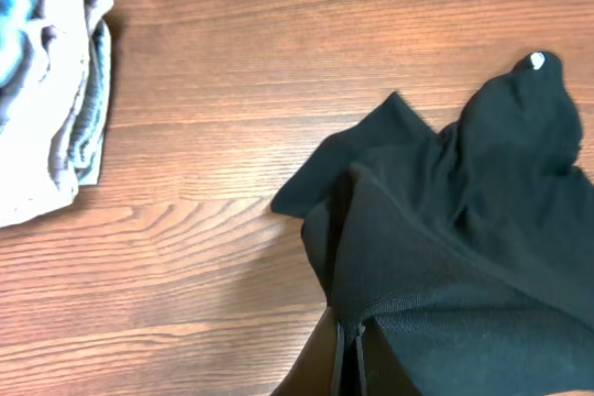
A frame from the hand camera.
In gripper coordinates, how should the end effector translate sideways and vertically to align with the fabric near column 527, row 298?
Move the gripper 19.4cm right and 19.9cm down.
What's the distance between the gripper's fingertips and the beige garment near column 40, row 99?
About 33.5cm straight-line.
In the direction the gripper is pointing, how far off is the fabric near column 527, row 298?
Around 23.3cm to go.
